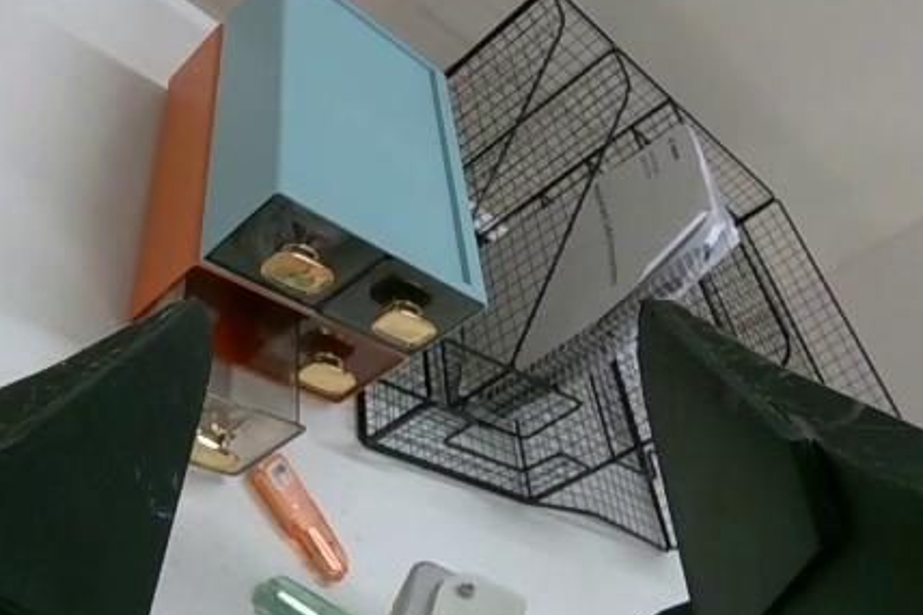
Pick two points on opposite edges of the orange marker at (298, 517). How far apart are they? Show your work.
Actual size ≈ 8.4 cm
Edge pixels: (263, 463), (340, 580)
Size in pixels = √((340 − 263)² + (580 − 463)²) = 140 px
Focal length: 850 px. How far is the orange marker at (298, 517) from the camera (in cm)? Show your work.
Depth = focal length × actual size / size in pixels = 850 × 8.4 / 140 = 51.0 cm
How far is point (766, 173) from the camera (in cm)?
96.8
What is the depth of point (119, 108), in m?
0.595
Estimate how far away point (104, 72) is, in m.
0.606
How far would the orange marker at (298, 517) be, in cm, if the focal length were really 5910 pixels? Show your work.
Depth = focal length × actual size / size in pixels = 5910 × 8.4 / 140 = 354.6 cm
